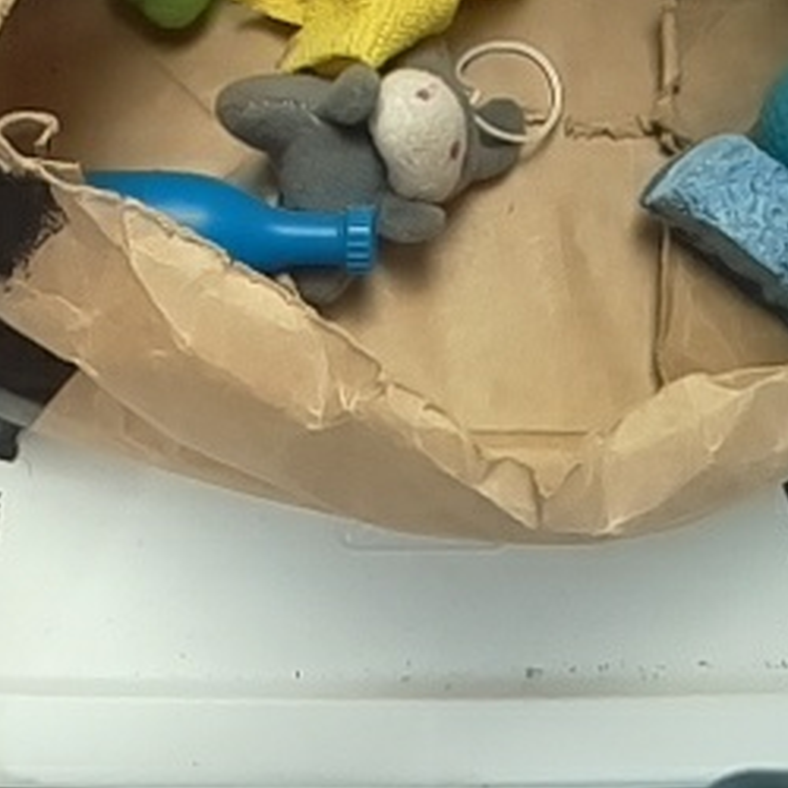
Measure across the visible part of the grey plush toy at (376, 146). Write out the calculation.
Actual size ≈ 4.3 cm
Endpoints: (361, 64), (393, 240)
Size in the image = √((393 - 361)² + (240 - 64)²) = 179 px
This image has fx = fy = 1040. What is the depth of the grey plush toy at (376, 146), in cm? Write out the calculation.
Distance = focal length × actual size / size in the image = 1040 × 4.3 / 179 = 25.0 cm
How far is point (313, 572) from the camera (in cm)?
28.4
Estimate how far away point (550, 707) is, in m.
0.279
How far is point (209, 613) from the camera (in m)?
0.284
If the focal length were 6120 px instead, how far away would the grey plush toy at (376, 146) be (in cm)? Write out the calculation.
Distance = focal length × actual size / size in the image = 6120 × 4.3 / 179 = 147.0 cm
